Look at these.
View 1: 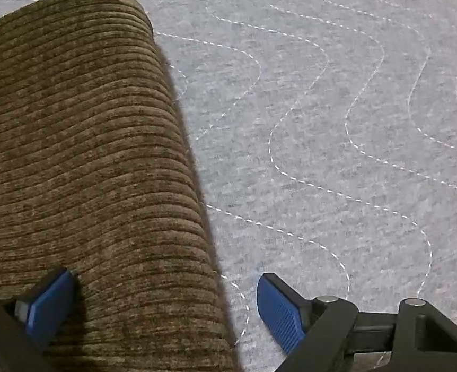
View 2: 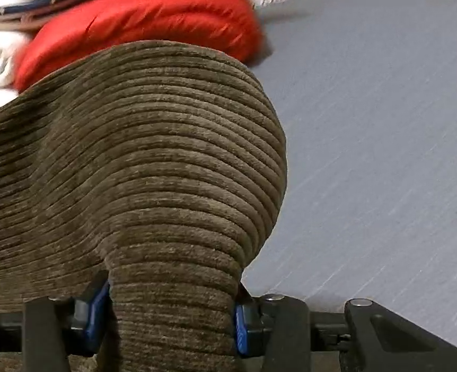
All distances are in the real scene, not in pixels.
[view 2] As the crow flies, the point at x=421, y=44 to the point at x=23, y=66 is 888 mm.
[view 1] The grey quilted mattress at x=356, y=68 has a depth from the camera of 266 mm.
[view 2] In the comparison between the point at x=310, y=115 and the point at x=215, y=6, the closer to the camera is the point at x=310, y=115.
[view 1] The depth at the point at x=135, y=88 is 161 mm.
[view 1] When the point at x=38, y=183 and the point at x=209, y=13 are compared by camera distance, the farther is the point at x=209, y=13.
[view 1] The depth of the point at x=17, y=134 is 159 mm.
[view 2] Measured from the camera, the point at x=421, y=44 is 652 mm away.
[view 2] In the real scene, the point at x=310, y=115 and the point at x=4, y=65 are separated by 785 mm, point to point.
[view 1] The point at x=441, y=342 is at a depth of 79 mm.
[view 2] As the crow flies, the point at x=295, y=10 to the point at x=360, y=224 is 887 mm.
